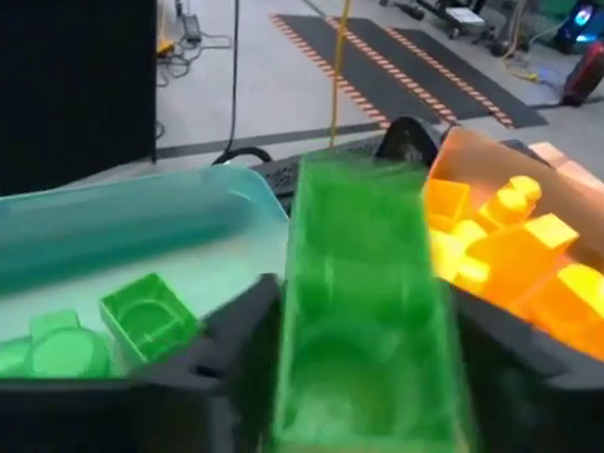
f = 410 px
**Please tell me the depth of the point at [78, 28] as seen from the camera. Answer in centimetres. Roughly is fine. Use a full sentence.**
Along the camera's viewing axis, the point at [78, 28] is 109 centimetres out.

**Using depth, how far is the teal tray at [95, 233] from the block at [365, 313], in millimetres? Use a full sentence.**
Measured in 3D, the distance from the teal tray at [95, 233] to the block at [365, 313] is 195 millimetres.

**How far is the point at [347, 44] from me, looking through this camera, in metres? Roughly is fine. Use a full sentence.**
The point at [347, 44] is at a depth of 2.94 metres.

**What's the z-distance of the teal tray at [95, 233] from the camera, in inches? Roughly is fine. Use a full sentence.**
The teal tray at [95, 233] is at a depth of 9 inches.

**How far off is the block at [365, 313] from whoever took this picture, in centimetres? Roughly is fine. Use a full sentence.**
The depth of the block at [365, 313] is 8 centimetres.

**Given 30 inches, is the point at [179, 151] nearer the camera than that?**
no

